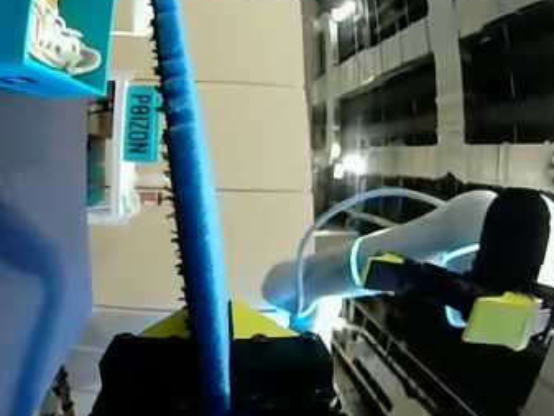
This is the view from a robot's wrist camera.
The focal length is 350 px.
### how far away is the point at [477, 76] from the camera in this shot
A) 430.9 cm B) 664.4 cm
A) 430.9 cm

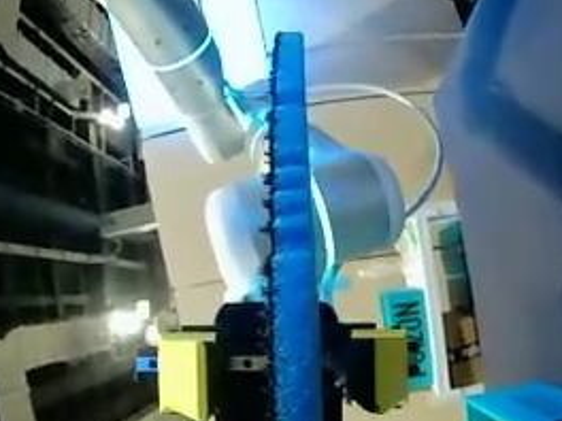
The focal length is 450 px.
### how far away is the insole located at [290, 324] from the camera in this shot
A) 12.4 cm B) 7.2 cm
B) 7.2 cm

